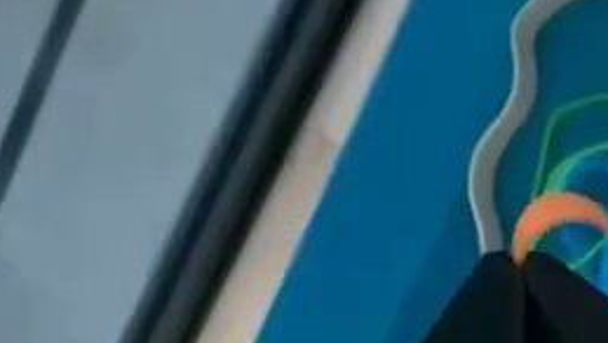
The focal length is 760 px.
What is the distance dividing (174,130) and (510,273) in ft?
4.538

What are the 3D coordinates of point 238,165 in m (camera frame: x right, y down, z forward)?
(-0.022, -0.002, 0.281)

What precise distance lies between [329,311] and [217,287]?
7.6 cm

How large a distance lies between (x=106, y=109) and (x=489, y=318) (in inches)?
60.12

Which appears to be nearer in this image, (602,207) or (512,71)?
(602,207)

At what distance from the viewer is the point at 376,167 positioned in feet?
0.721

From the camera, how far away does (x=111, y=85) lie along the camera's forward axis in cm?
154.6

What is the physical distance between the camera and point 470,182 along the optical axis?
0.779ft

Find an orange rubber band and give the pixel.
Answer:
(564, 229)

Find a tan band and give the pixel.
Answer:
[588,22]

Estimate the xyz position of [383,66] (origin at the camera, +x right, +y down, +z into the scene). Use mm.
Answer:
(21, -27, 197)

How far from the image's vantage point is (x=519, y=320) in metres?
0.080

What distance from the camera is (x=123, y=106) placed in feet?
5.006

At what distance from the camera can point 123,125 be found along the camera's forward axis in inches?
60.05

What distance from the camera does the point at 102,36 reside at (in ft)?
5.125

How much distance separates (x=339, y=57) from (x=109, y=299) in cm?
135.2

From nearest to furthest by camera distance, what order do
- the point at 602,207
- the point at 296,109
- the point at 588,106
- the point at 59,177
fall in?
the point at 602,207 < the point at 588,106 < the point at 296,109 < the point at 59,177

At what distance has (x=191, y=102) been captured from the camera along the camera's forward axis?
143.0 cm
